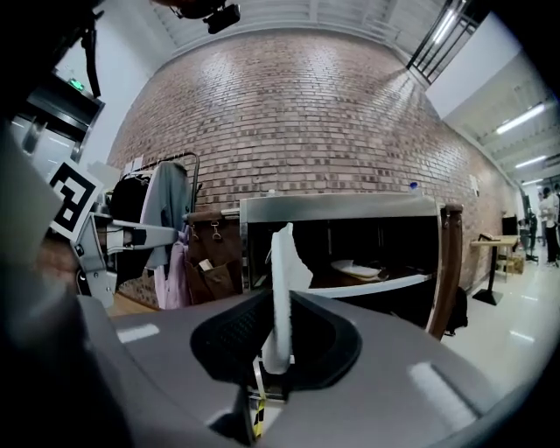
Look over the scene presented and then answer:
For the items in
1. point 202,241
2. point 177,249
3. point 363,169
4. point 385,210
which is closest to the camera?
point 385,210

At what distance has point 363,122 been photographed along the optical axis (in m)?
0.898

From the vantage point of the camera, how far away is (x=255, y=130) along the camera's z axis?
92.4cm

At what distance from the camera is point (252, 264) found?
1.356 feet

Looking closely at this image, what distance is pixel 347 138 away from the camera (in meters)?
0.892

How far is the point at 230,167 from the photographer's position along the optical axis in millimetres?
910

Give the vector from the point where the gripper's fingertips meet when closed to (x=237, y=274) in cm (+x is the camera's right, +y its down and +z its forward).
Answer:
(-14.1, 11.6, 30.8)

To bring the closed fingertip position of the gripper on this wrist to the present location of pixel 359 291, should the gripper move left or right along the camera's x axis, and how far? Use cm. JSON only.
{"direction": "right", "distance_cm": 26.4}

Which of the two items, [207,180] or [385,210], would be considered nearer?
[385,210]

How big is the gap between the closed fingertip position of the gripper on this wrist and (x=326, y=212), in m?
0.312

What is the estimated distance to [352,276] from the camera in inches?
18.92

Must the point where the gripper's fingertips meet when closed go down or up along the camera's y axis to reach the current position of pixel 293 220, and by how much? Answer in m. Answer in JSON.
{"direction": "up", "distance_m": 0.062}

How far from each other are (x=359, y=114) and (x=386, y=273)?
1.340 metres

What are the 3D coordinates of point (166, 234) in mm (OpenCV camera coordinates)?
(-164, 16, 154)

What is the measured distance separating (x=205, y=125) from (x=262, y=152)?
680mm

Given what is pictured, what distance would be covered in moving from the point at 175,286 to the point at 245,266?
1.388 feet

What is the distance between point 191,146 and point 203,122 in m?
0.283

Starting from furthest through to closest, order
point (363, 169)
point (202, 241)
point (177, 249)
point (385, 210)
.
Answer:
point (363, 169)
point (177, 249)
point (202, 241)
point (385, 210)

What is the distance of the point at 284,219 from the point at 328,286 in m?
0.278

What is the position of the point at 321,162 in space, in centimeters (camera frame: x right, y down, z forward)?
(28.8, -44.6, 88.4)

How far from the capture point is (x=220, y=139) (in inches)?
36.72

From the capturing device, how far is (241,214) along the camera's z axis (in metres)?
0.404

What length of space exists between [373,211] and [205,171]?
1114 mm

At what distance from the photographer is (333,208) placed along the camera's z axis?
371 mm

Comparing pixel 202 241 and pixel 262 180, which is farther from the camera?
pixel 262 180

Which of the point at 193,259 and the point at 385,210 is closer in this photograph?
the point at 385,210

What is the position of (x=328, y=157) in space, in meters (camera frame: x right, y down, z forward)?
(0.344, -0.487, 0.885)
